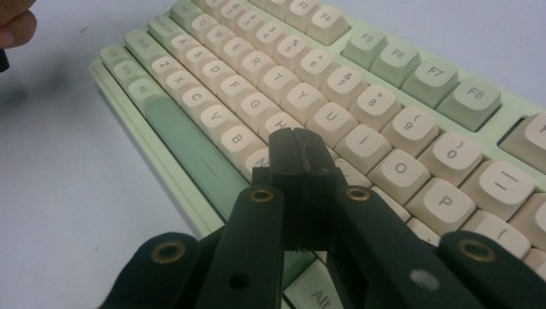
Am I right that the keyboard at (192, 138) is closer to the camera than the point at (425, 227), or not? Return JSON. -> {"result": false}
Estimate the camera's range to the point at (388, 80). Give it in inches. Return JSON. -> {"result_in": 5.4}
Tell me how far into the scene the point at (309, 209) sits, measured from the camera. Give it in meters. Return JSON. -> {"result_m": 0.079}
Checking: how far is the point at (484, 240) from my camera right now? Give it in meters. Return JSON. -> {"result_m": 0.058}
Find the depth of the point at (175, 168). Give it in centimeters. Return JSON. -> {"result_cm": 13.5}
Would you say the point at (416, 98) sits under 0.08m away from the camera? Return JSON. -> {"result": false}
